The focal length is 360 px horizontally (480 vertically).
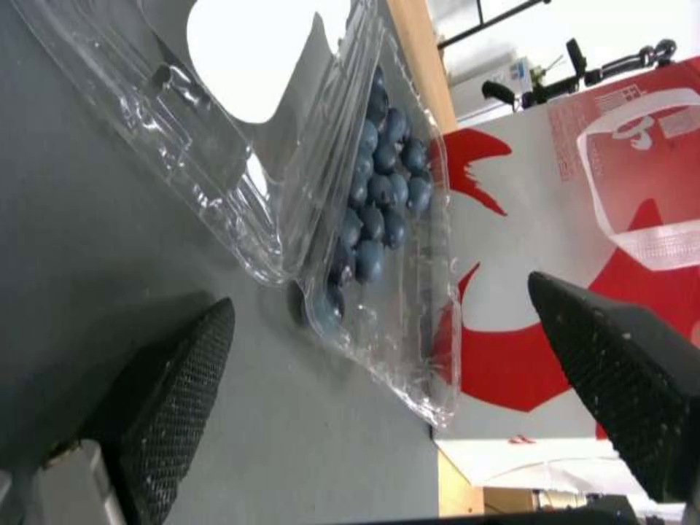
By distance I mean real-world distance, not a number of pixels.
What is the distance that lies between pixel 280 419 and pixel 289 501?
2.6 cm

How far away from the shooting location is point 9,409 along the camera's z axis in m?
0.073

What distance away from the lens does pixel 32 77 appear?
3.27 inches

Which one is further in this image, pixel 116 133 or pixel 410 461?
pixel 410 461

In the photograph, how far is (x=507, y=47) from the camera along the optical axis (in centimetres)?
271.7

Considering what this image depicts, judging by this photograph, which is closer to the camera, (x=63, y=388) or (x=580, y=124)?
(x=63, y=388)

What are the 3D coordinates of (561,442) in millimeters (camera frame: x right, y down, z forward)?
(167, 105, 276)

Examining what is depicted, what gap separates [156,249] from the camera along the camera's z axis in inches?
4.17

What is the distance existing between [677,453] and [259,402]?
12.1cm

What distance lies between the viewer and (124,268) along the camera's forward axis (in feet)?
0.318

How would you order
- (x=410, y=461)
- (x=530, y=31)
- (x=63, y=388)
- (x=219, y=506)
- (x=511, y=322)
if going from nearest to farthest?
(x=63, y=388)
(x=219, y=506)
(x=410, y=461)
(x=511, y=322)
(x=530, y=31)

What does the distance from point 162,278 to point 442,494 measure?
31.5cm

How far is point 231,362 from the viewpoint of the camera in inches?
4.99

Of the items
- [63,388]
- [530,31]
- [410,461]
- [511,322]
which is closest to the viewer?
[63,388]

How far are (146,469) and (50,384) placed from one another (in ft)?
0.097

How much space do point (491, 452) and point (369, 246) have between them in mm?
226

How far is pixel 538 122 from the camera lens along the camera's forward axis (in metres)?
0.395

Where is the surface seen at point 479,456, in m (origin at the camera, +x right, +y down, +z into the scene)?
(0.125, 0.139, 0.339)

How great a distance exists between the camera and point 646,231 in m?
0.244

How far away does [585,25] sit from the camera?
2521mm

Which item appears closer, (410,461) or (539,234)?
(410,461)

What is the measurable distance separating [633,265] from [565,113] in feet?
0.529

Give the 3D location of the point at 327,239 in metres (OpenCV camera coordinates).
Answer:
(-0.011, -0.009, 0.170)
